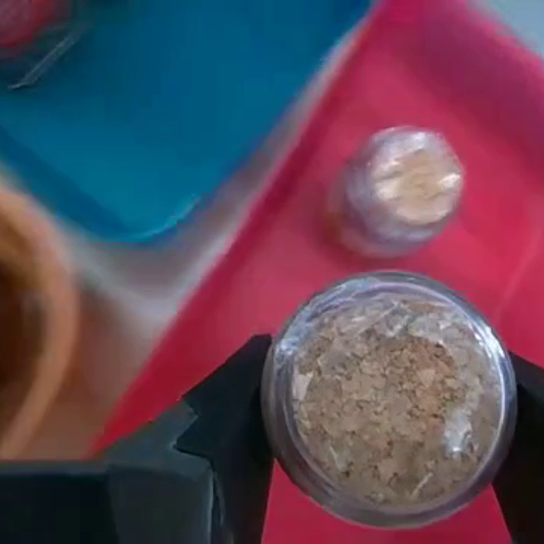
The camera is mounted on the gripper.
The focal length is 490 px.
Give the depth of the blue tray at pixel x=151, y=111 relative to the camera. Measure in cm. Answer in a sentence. Seen from the camera, the blue tray at pixel x=151, y=111 lies at a depth of 19.8 centimetres.
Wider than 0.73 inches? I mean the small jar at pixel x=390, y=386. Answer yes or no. yes
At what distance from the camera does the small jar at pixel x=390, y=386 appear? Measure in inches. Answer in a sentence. The small jar at pixel x=390, y=386 appears at a camera distance of 2.9 inches.
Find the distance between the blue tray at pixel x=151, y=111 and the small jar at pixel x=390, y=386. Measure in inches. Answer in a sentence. In the real scene, the blue tray at pixel x=151, y=111 and the small jar at pixel x=390, y=386 are separated by 6.7 inches, point to point.
